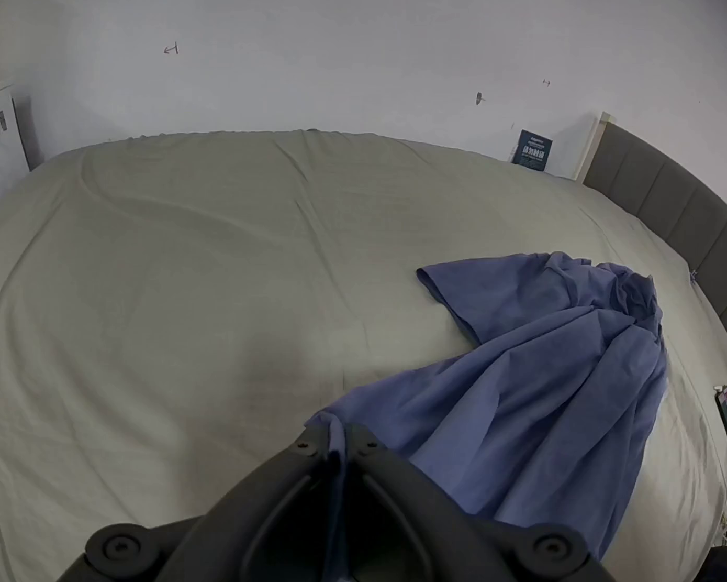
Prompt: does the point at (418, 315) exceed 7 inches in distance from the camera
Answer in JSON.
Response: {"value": true}

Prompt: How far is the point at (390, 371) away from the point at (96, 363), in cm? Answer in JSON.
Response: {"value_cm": 24.9}

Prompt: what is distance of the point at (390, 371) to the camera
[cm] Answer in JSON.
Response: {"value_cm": 23.2}

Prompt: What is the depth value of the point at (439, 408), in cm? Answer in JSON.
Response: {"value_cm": 19.7}

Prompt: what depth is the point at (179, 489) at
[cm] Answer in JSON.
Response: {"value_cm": 13.5}

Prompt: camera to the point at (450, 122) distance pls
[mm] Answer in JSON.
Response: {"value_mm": 892}

